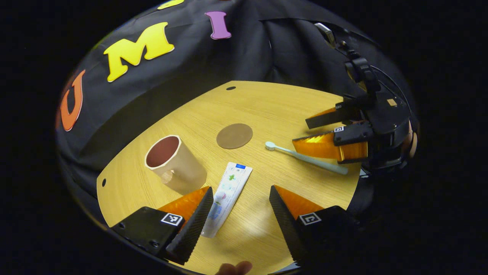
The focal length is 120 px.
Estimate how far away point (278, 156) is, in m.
0.23
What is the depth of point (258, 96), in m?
0.46
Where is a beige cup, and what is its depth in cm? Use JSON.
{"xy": [170, 159], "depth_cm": 13.8}
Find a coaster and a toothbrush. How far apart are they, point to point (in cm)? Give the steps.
Coaster: at (234, 136), depth ≈ 29.4 cm
Toothbrush: at (339, 169), depth ≈ 16.3 cm
Gap in the image plane ≈ 20.9 cm
Depth gap = 29.4 - 16.3 = 13.1 cm
Distance = sqrt(gap in the image plane^2 + depth gap^2) = sqrt(20.9^2 + 13.1^2) = 24.7 cm
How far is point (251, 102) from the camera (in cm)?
42.7
